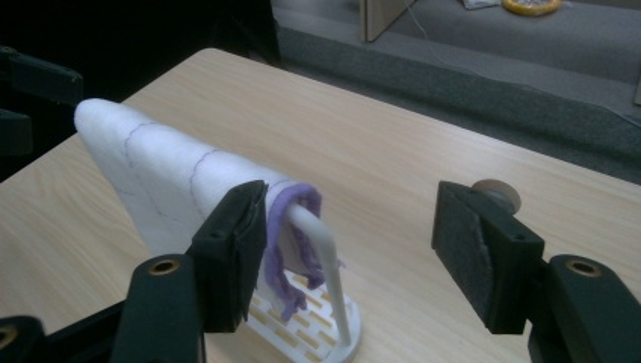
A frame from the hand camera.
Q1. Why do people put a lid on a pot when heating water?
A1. It keeps heat and steam in, so the water boils faster.

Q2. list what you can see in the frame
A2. A white cloth with purple trim, a white rack with a slotted base, a light wood-look table, dark gripper jaws, a round tabletop fitting, a grey partition and a yellow-orange ring-shaped item.

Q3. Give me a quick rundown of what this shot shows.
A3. A gripper's dark jaws are over a wooden-look table, where a white cloth with a purple edge hangs on a white rack.

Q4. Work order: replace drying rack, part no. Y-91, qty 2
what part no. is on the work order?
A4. Y-91

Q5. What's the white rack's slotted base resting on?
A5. the wooden-look table

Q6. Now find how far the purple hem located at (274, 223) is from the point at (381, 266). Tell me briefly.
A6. The distance of the point at (381, 266) from the purple hem located at (274, 223) is about 219mm.

